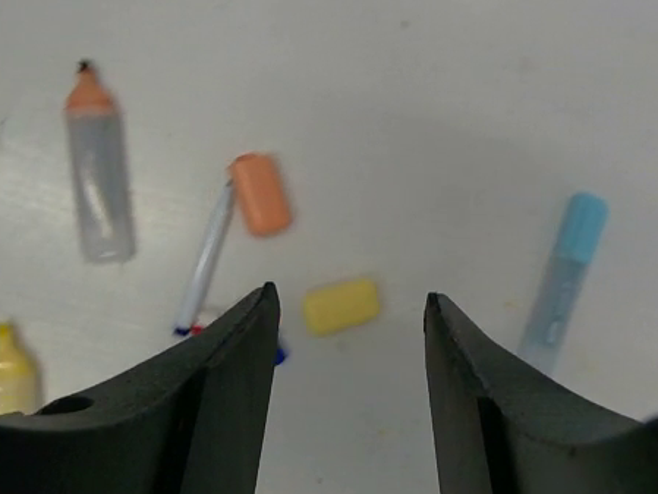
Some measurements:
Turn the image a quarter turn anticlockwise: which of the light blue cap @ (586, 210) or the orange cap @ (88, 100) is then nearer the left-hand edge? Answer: the orange cap
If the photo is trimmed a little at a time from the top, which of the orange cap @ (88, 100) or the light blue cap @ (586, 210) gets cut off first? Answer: the orange cap
